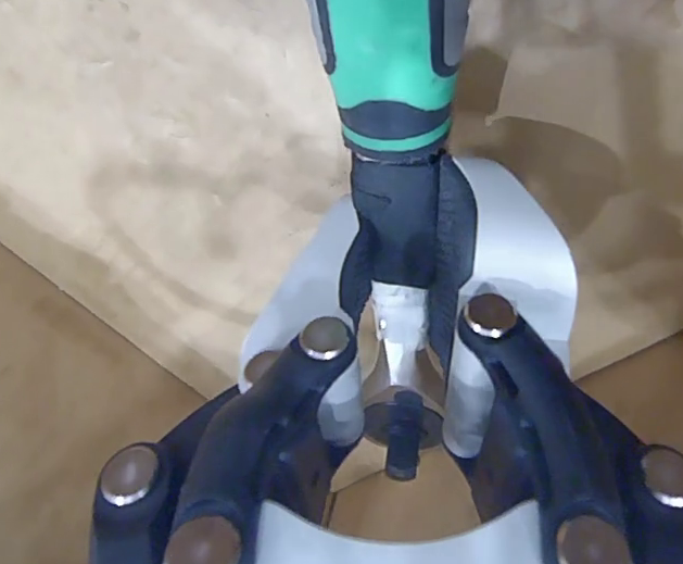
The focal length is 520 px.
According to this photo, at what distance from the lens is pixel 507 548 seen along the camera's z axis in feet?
0.211

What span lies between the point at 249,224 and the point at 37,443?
0.091 metres

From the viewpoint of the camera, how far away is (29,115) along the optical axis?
16.1cm

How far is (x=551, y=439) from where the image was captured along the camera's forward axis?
73 mm

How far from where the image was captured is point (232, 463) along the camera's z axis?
75 millimetres

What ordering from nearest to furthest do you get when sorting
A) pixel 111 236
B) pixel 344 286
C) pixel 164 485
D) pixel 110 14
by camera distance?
pixel 164 485
pixel 344 286
pixel 110 14
pixel 111 236

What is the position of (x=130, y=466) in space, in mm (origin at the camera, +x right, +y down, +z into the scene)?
(-28, 24, 80)

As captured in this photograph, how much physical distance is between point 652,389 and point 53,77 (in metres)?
0.190

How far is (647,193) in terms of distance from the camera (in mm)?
126

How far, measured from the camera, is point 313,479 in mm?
87

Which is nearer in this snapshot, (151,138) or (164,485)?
(164,485)

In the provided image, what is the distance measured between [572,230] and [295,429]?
94 mm

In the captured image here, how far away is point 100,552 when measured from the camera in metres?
0.073

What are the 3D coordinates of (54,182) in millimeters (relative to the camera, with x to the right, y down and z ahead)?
(-90, -31, 174)

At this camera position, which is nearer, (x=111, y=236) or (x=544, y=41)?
(x=544, y=41)

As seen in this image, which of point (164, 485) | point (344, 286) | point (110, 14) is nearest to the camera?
point (164, 485)

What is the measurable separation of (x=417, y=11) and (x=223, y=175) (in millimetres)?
98

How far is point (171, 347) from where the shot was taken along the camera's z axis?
0.211 metres

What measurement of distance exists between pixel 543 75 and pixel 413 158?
0.046m

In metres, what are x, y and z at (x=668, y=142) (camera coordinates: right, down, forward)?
(0.079, -0.031, 0.116)

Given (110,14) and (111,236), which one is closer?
(110,14)

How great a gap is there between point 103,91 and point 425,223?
0.335 feet

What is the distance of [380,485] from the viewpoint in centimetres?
22.0
